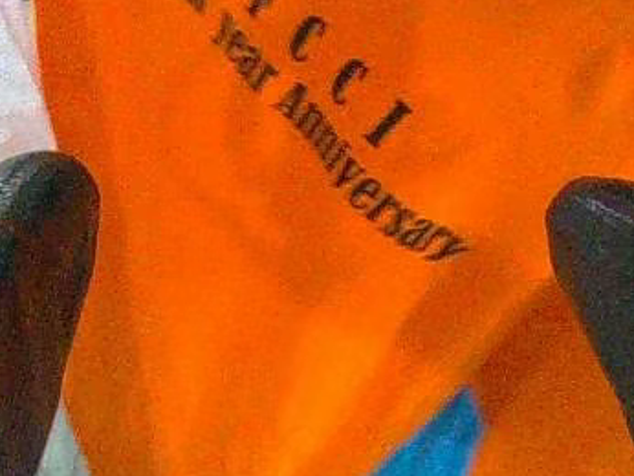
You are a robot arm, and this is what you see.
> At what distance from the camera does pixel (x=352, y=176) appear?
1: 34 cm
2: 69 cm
1
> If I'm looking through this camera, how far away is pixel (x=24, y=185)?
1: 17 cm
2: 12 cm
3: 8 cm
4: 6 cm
3
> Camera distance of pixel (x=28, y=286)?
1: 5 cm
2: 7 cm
2
